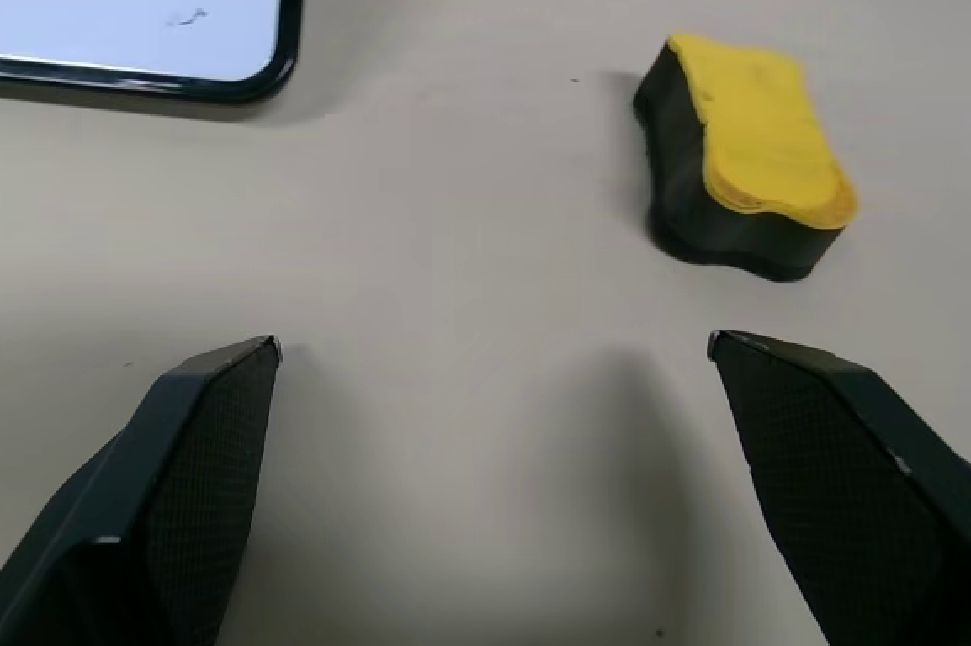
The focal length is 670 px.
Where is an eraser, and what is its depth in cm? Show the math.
Position in the image: (744, 152)
Endpoints: (645, 139), (851, 182)
Size in pixels = sqrt((851 - 645)^2 + (182 - 139)^2) = 210 px
Real size ≈ 4.4 cm
Distance from the camera = focal length * real size / size in pixels = 670 * 4.4 / 210 = 14.0 cm
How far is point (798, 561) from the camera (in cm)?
7.8
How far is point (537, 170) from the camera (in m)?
0.144
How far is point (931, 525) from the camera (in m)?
0.059
